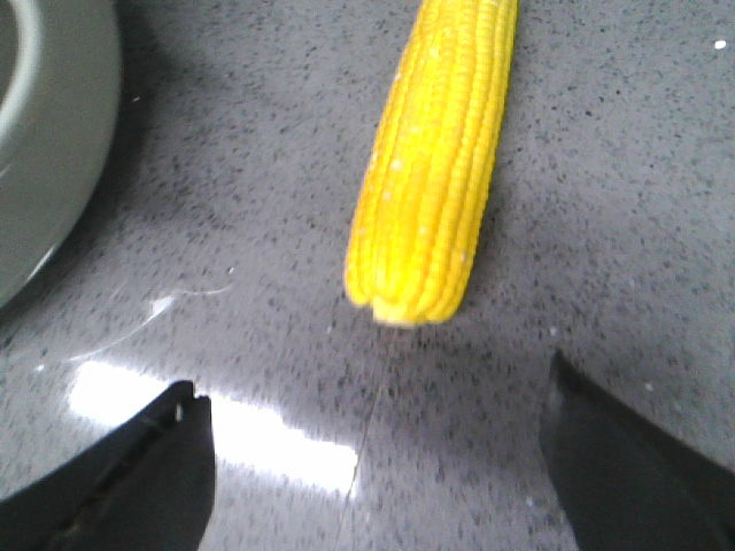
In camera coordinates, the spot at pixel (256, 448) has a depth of 9.7 inches.
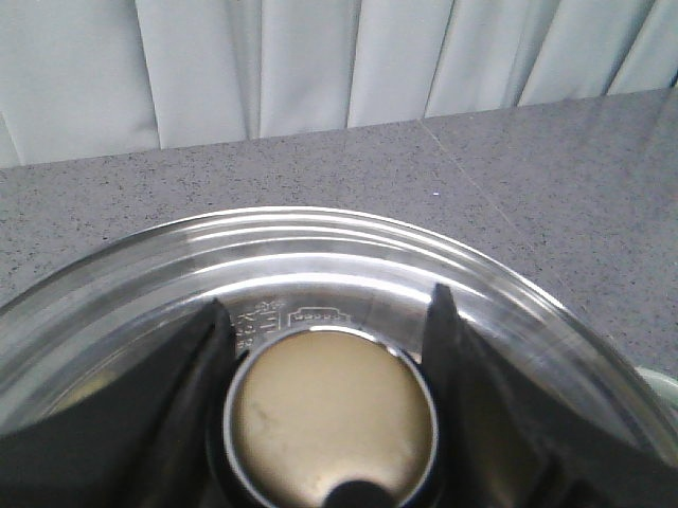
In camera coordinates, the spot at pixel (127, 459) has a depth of 2.6 inches.
